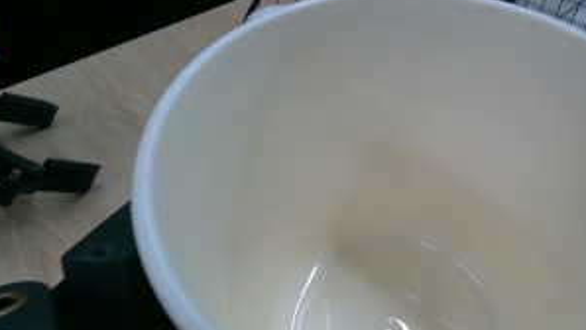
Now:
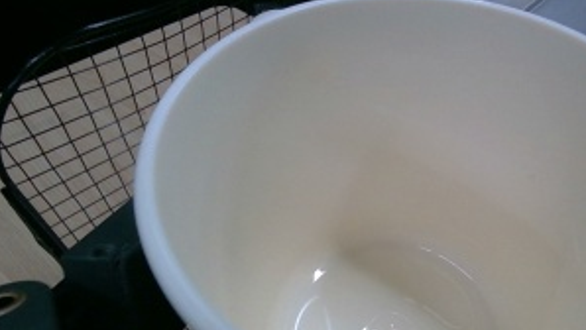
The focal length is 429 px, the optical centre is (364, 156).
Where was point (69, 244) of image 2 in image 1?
hidden
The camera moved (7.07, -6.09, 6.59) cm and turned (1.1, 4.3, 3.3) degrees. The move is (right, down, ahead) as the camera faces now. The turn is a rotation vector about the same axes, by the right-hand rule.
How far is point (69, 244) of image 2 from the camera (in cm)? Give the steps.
Same point in image 1: hidden, so can't triangulate
Estimated depth ~ 30.3 cm
